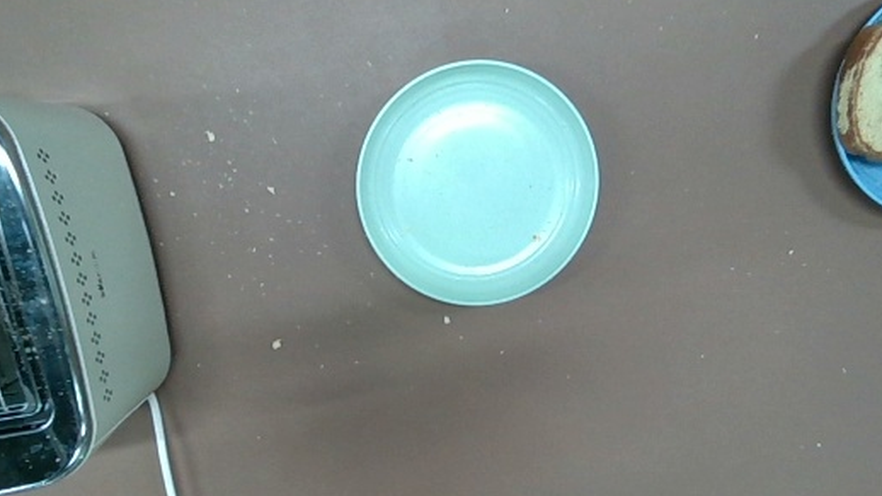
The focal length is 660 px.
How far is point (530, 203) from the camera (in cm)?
56.4
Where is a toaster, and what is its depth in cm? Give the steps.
Location: (4, 200)
Endpoints: (14, 99), (14, 490)
Size in the image = 490 - 99 = 391 px
Actual size ≈ 24.4 cm
Depth = focal length × actual size / size in the image = 660 × 24.4 / 391 = 41.2 cm
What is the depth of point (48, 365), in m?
0.399
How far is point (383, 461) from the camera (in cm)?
61.3
